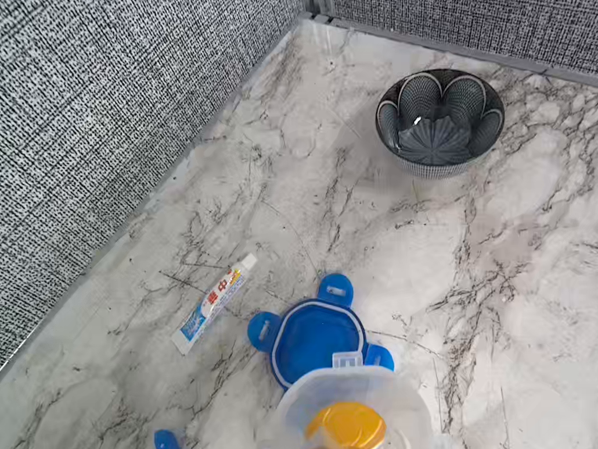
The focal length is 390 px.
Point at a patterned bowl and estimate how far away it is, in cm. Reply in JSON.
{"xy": [441, 112], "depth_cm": 39.7}
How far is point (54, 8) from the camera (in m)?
0.345
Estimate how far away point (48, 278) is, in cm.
41.8
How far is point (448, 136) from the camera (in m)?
0.395
